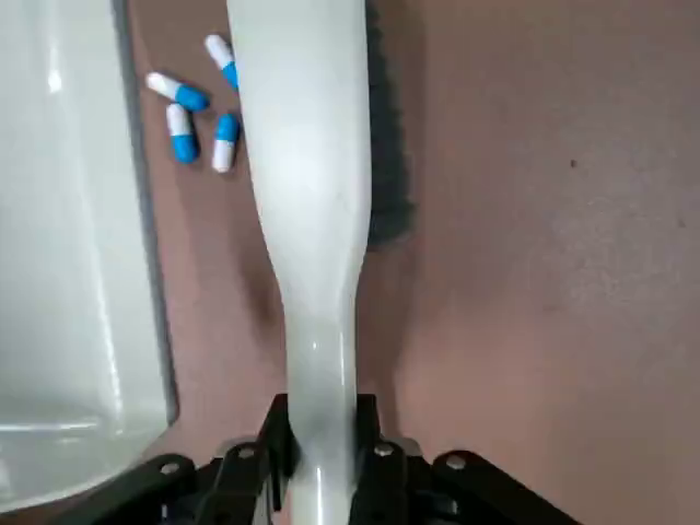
camera to the white brush @ <312, 196> distance pls
A) 4.8 inches B) 8.7 inches
A)
Q: distance between the white brush @ <312, 196> and the surface at <648, 342>?
A) 7.3 inches B) 13.4 inches C) 24.4 inches D) 44.7 inches
A)
In three-dimensional space, how far apart are the capsule shells @ <182, 148> and the surface at <302, 172>?
A) 5.5 inches B) 1.1 inches C) 2.5 inches
C)
